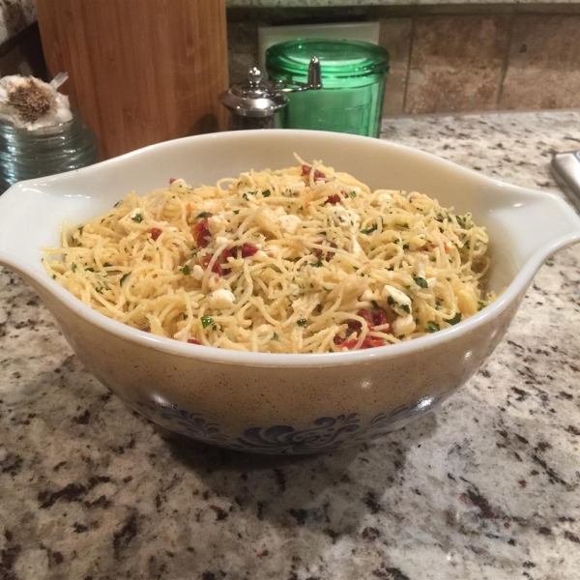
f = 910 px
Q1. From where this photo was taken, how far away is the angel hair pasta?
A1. The estimated depth of the angel hair pasta from the camera is 19.8 in.

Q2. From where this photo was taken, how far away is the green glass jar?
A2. The estimated depth of the green glass jar from the camera is 29.7 in.

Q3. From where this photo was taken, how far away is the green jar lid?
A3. The estimated depth of the green jar lid from the camera is 31.2 in.

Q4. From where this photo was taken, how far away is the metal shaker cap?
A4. The estimated depth of the metal shaker cap from the camera is 27.5 in.

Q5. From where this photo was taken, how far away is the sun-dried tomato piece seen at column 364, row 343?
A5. The estimated depth of the sun-dried tomato piece seen at column 364, row 343 from the camera is 18.5 in.

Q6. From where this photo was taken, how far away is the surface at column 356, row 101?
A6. The estimated depth of the surface at column 356, row 101 from the camera is 30.0 in.

